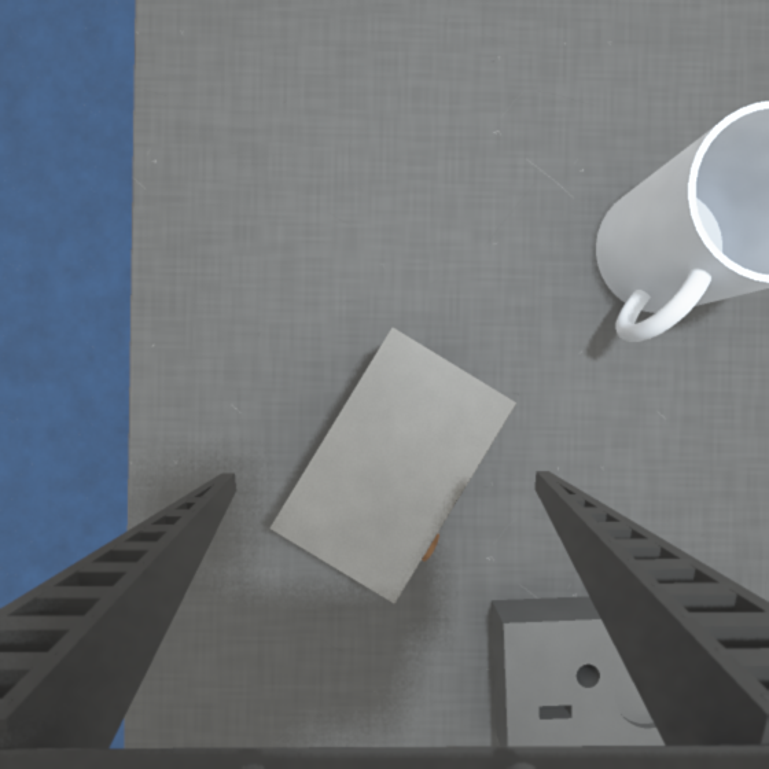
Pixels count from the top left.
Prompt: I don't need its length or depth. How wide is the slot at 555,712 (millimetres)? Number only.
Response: 8

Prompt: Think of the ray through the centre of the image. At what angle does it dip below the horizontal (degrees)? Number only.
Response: 89

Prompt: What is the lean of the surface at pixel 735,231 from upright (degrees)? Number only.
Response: 0

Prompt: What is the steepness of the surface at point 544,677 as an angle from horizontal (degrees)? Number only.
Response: 0

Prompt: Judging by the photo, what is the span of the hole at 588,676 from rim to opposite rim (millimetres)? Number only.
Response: 14

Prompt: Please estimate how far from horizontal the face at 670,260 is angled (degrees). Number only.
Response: 90

